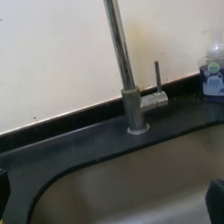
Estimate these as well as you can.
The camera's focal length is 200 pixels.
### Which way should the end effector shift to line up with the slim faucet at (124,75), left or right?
right

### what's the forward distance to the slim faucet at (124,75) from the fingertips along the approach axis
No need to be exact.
~0.30 metres

